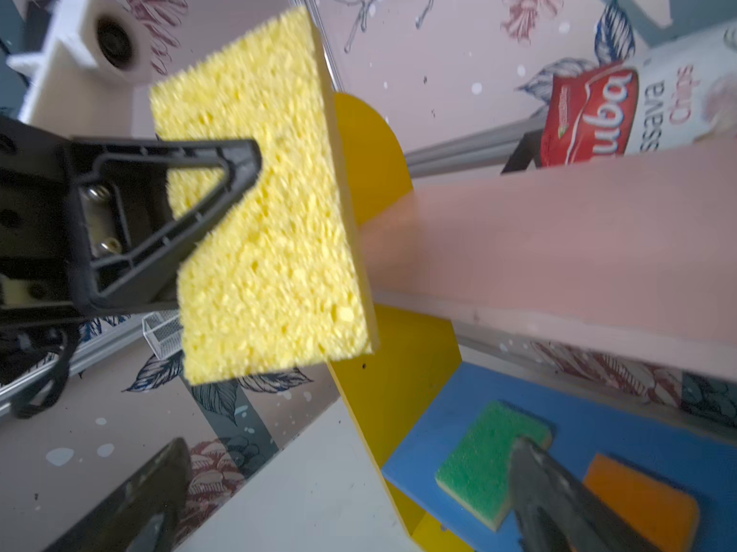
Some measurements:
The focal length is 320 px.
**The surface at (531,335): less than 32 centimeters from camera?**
yes

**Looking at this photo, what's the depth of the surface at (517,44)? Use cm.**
45.0 centimeters

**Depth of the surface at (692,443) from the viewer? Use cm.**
32.5 centimeters

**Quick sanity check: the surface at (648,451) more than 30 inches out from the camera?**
no

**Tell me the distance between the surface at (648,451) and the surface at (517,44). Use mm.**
480 millimeters

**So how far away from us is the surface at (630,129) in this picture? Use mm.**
316 millimeters

